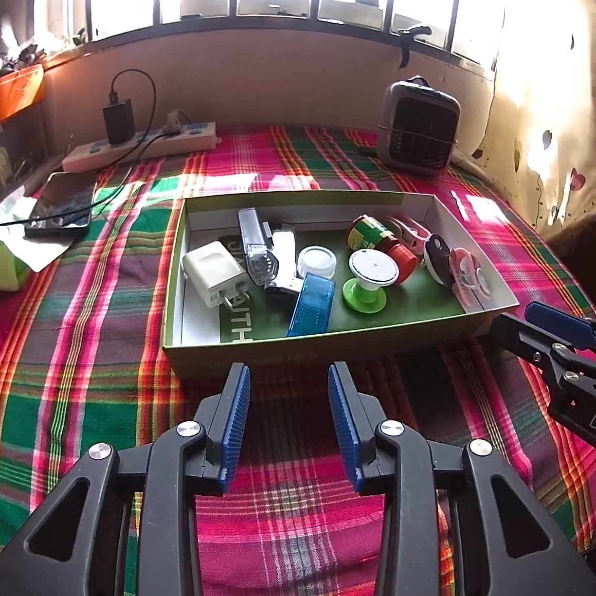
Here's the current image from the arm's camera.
Please report the distance between the lens and the power strip. (in inches)
Close to 15.0 inches.
Can I get the width of the white charger? (in inches)
Something like 1.3 inches.
dist the white charger @ x=215, y=274 to the phone @ x=66, y=190? (in inches)
Close to 10.4 inches.
